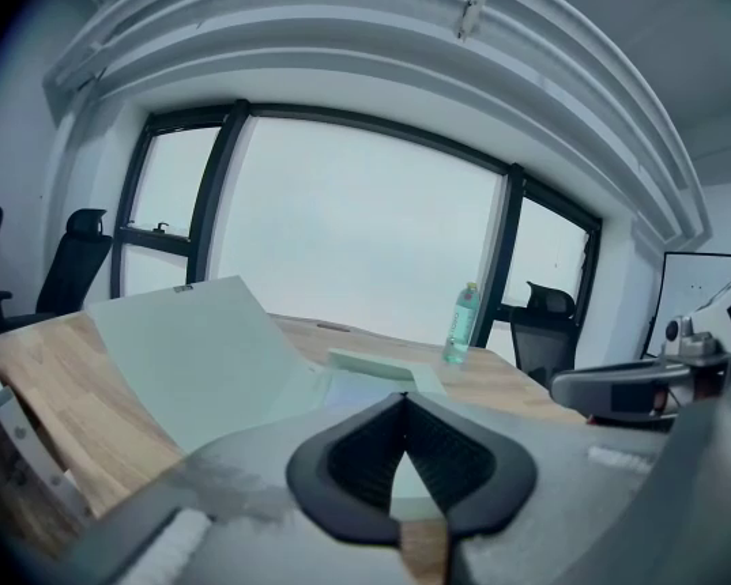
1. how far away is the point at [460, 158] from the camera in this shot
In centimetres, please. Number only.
94.3
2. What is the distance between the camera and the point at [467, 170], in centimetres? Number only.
95.9
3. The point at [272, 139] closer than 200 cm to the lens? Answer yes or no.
yes
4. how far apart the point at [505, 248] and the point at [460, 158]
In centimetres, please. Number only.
57.4
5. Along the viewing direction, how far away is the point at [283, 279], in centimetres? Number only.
106.9
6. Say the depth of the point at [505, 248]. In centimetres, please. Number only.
94.3
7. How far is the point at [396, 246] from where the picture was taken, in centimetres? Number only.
103.0
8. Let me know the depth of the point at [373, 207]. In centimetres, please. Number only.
100.3
